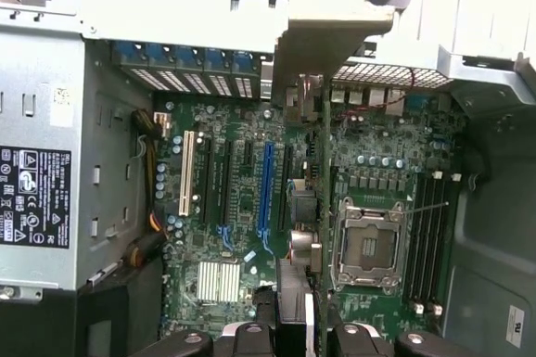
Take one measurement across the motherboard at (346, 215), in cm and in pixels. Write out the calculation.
Physical size: about 31.4 cm
Edge pixels: (158, 212), (452, 218)
Apparent size = sqrt((452 - 158)^2 + (218 - 212)^2) = 294 px
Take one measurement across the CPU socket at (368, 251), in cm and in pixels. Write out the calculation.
Physical size: about 8.3 cm
Edge pixels: (365, 285), (372, 209)
Apparent size = sqrt((372 - 365)^2 + (285 - 209)^2) = 76 px
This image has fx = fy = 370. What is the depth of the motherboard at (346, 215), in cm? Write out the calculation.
Depth = focal length * physical size / apparent size = 370 * 31.4 / 294 = 39.5 cm
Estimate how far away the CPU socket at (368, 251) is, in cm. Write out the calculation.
Depth = focal length * physical size / apparent size = 370 * 8.3 / 76 = 40.4 cm
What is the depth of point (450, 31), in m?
0.40
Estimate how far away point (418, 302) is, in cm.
39.0
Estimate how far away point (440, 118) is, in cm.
38.5
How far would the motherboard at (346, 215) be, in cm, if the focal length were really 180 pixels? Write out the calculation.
Depth = focal length * physical size / apparent size = 180 * 31.4 / 294 = 19.2 cm
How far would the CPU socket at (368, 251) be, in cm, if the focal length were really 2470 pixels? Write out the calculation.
Depth = focal length * physical size / apparent size = 2470 * 8.3 / 76 = 269.8 cm
